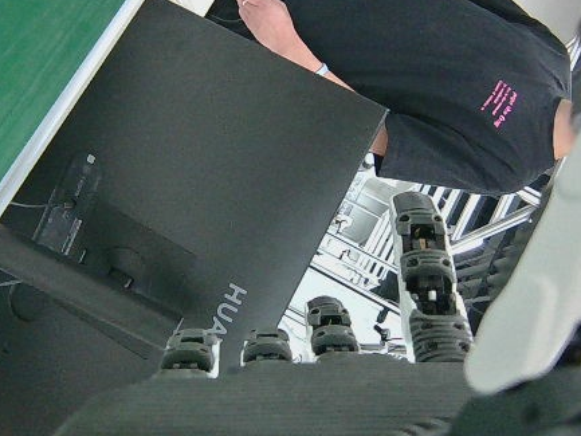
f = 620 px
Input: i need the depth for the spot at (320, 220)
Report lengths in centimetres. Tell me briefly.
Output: The spot at (320, 220) sits 60.2 centimetres from the camera.
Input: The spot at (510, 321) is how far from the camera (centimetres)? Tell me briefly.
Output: The spot at (510, 321) is at a depth of 9.1 centimetres.
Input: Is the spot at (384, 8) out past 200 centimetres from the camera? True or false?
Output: false
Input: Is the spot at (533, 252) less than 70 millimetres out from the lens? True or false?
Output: false
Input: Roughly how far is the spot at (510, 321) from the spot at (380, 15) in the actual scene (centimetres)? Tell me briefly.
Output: The straight-line distance between the spot at (510, 321) and the spot at (380, 15) is 124.9 centimetres.
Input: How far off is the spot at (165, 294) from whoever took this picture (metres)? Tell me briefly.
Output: The camera sees the spot at (165, 294) at a depth of 0.634 metres.
